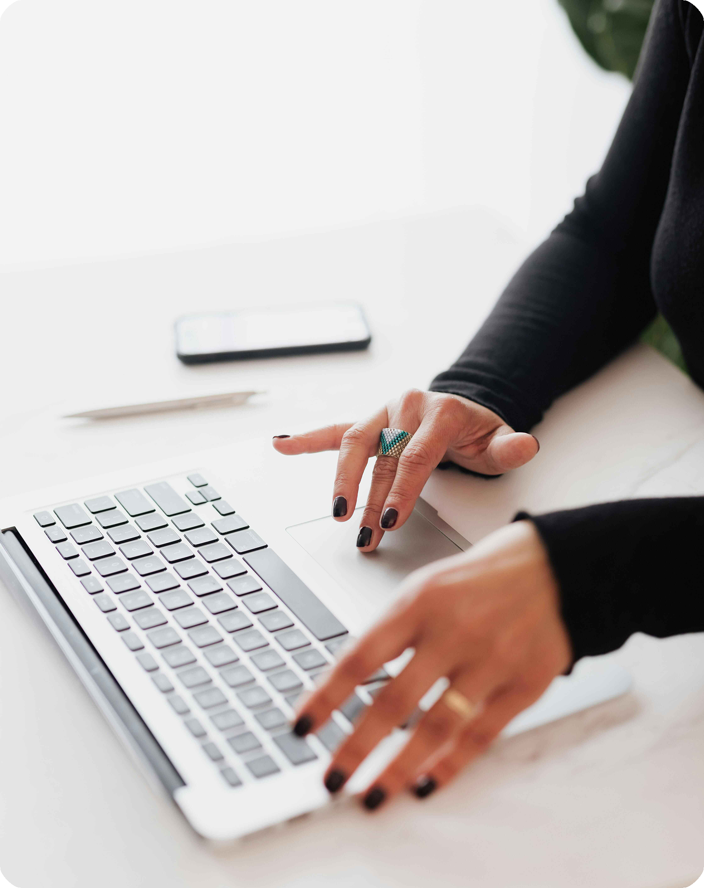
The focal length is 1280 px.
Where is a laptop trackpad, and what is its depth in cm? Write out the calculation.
Location: (377, 562)
Edge pixels: (289, 532), (457, 553)
Apparent span = √((457 - 289)² + (553 - 532)²) = 169 px
Real span ≈ 10.2 cm
Distance from the camera = focal length · real span / apparent span = 1280 · 10.2 / 169 = 77.3 cm
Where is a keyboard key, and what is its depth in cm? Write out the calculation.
Location: (295, 594)
Edge pixels: (235, 534), (335, 636)
Apparent span = √((335 - 235)² + (636 - 534)²) = 143 px
Real span ≈ 7.9 cm
Distance from the camera = focal length · real span / apparent span = 1280 · 7.9 / 143 = 70.7 cm
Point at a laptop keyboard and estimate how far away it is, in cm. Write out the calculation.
Location: (208, 618)
Edge pixels: (101, 498), (327, 749)
Apparent span = √((327 - 101)² + (749 - 498)²) = 338 px
Real span ≈ 18.4 cm
Distance from the camera = focal length · real span / apparent span = 1280 · 18.4 / 338 = 69.7 cm
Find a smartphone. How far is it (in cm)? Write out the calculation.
Location: (272, 332)
Edge pixels: (176, 339), (366, 325)
Apparent span = √((366 - 176)² + (339 - 325)²) = 191 px
Real span ≈ 14.7 cm
Distance from the camera = focal length · real span / apparent span = 1280 · 14.7 / 191 = 98.5 cm
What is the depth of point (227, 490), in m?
0.801
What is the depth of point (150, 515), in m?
0.768
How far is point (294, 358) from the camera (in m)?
0.978
